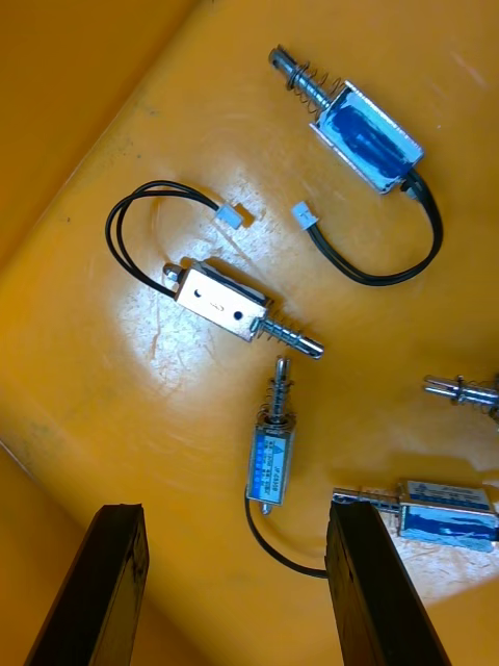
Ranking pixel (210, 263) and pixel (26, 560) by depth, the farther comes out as pixel (26, 560).
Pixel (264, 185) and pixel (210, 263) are 3.3 centimeters apart.
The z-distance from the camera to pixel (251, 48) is 12.6 centimeters.
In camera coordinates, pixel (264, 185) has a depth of 13.5 centimeters.
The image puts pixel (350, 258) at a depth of 13.4 centimeters.
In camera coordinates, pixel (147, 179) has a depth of 14.5 centimeters.
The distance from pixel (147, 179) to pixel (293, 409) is 9.9 centimeters.
